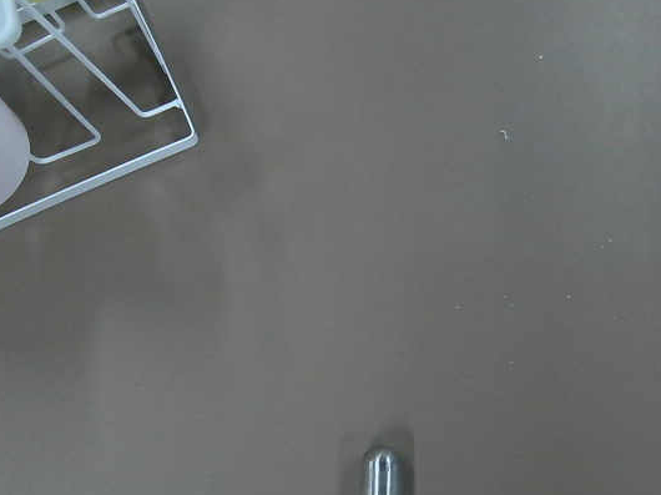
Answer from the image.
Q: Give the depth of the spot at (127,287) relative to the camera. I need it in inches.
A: 14.8 in.
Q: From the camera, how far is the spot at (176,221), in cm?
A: 38.4 cm.
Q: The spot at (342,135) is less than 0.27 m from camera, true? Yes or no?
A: No.
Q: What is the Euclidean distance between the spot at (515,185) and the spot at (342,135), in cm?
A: 12.3 cm.
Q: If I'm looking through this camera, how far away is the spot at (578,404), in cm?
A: 37.5 cm.
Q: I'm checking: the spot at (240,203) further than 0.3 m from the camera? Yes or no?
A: Yes.
